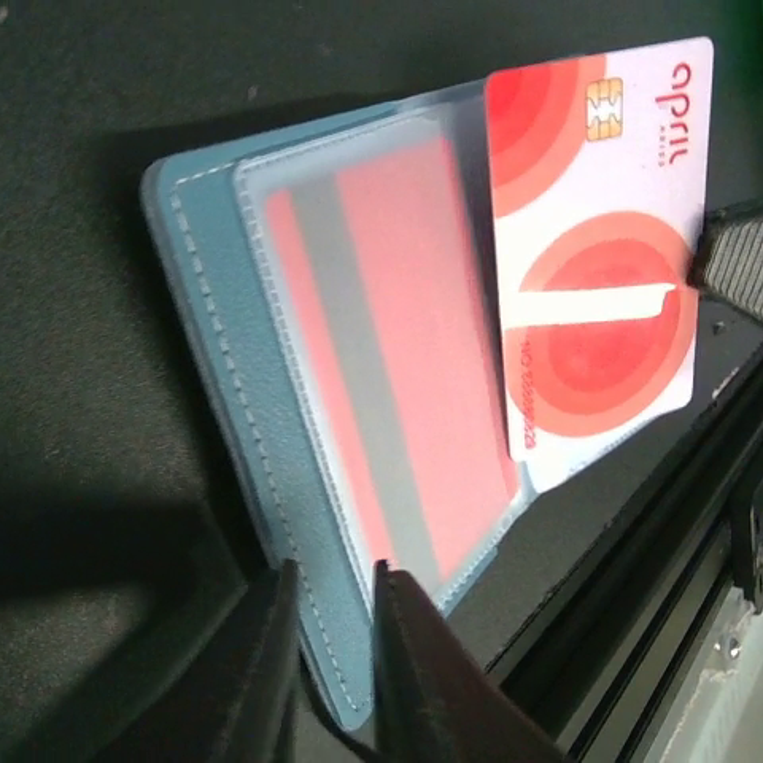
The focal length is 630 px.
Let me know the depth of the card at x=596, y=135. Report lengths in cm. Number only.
12.7
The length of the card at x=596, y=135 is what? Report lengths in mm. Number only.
90
